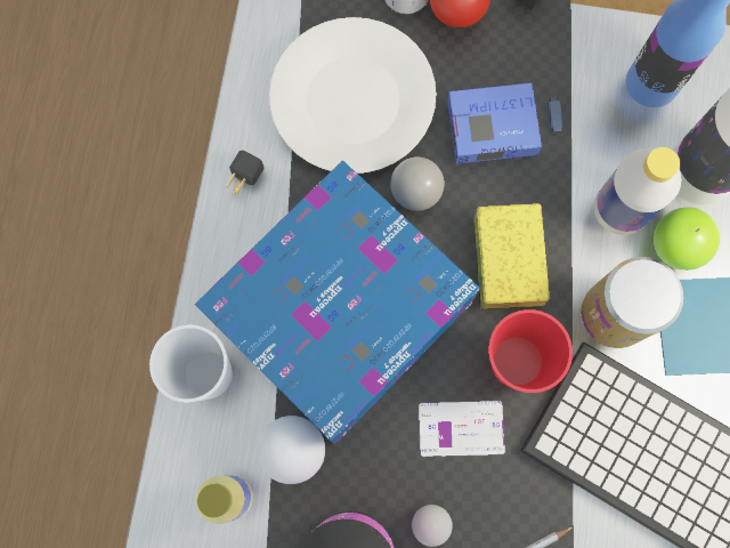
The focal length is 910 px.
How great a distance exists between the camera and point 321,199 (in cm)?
89.8

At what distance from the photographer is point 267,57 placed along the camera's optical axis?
1.03 metres

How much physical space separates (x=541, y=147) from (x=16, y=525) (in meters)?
1.30

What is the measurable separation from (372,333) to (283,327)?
85 mm

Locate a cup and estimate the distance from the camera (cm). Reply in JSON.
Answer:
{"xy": [191, 364], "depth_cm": 95.4}

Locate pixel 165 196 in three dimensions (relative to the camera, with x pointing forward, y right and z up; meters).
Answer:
(1.877, -0.410, 0.158)

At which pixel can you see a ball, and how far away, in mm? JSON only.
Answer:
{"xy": [416, 184], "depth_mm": 938}

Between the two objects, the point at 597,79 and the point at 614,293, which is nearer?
the point at 614,293

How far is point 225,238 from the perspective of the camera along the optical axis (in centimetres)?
98.7

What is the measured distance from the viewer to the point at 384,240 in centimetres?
88.8

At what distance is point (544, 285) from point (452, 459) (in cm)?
20.1

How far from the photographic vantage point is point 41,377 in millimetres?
1803

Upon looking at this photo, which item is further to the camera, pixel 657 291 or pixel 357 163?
pixel 357 163

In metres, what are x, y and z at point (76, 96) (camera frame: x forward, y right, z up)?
(1.927, -0.609, 0.375)

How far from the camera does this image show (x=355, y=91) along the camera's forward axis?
1015 millimetres

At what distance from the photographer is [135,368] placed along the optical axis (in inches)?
71.01

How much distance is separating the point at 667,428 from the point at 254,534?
1.411ft

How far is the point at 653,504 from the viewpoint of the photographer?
35.61 inches

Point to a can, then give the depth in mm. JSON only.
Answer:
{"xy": [632, 303], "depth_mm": 854}

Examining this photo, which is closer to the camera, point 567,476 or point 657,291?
point 657,291
